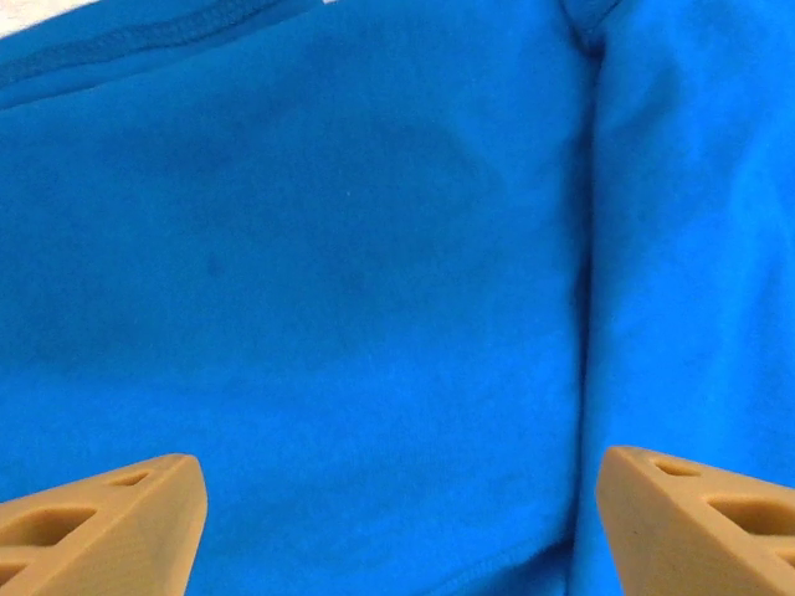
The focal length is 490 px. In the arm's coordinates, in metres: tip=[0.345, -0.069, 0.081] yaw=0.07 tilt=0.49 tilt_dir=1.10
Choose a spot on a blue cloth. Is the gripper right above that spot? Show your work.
Blue cloth: pixel (388, 257)
Where the gripper would land: (344, 395)
Gap right in the image ≈ 0.013 m
Gap up in the image ≈ 0.043 m
Image right, in the arm's axes = (cos(yaw), sin(yaw)) = (cos(0.07), sin(0.07)) = (0.998, 0.070)
Image up, in the arm's axes = (-sin(yaw), cos(yaw)) = (-0.070, 0.998)
Move = gap right × image right + gap up × image up = 0.013 × (0.998, 0.070) + 0.043 × (-0.070, 0.998) = (0.010, 0.044) m
Goal = tip + move = (0.345, -0.069) + (0.010, 0.044) = (0.355, -0.025) m
Distance to move = √(0.010² + 0.044²) = 0.045 m
Lined up (within 0.02 m)? 0.045 ≥ 0.02, so no
